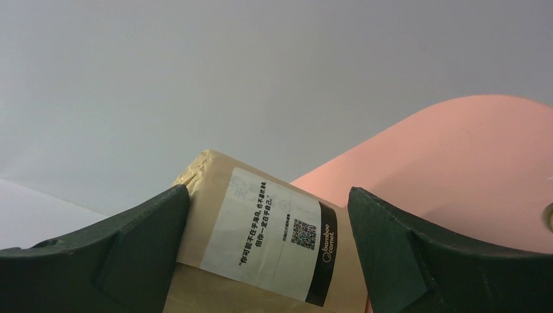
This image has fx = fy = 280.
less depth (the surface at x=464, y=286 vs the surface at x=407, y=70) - The surface at x=464, y=286.
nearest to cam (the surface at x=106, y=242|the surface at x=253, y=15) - The surface at x=106, y=242.
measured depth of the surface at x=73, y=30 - 0.420 m.
